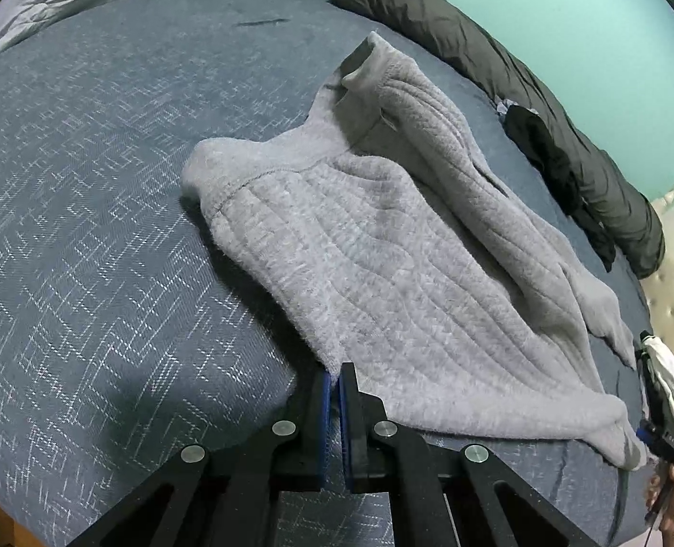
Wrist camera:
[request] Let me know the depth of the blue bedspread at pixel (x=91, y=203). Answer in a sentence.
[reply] Seen from the camera, the blue bedspread at pixel (x=91, y=203) lies at a depth of 11.5 centimeters.
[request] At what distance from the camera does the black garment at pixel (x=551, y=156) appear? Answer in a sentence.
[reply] From where the picture was taken, the black garment at pixel (x=551, y=156) is about 55.5 centimeters away.
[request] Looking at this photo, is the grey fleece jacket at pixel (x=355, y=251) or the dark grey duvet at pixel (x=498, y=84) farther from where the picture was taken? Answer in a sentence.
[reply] Checking the grey fleece jacket at pixel (x=355, y=251) against the dark grey duvet at pixel (x=498, y=84), the farther from the camera turns out to be the dark grey duvet.
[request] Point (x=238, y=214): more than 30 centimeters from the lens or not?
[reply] No
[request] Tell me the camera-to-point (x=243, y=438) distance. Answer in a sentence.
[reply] Point (x=243, y=438) appears at a camera distance of 10.7 centimeters.
